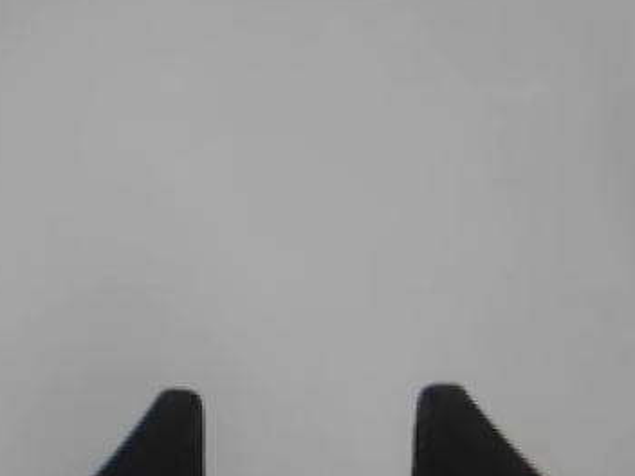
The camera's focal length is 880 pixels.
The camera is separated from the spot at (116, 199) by 51 centimetres.
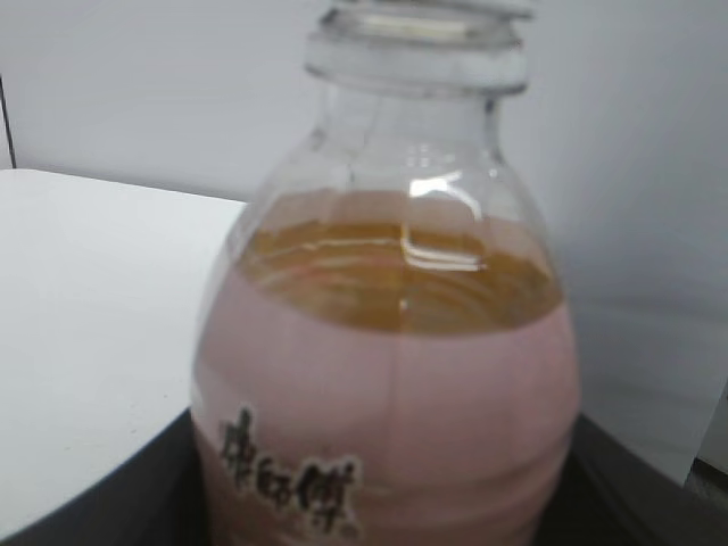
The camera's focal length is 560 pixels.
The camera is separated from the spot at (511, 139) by 49 centimetres.
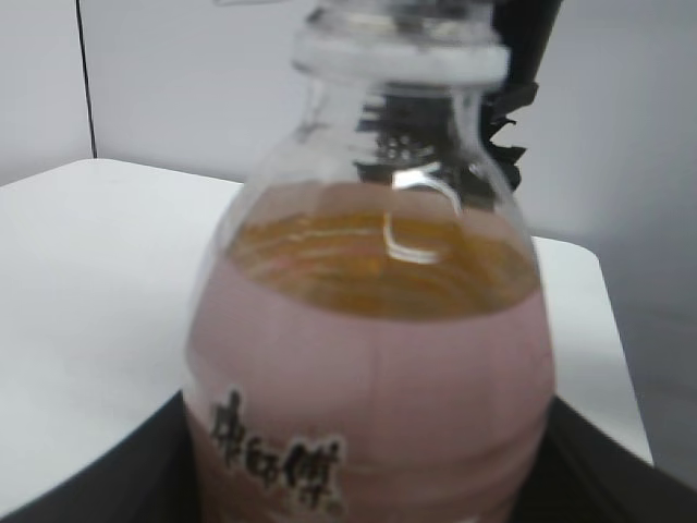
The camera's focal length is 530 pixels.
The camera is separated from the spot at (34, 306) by 35 centimetres.
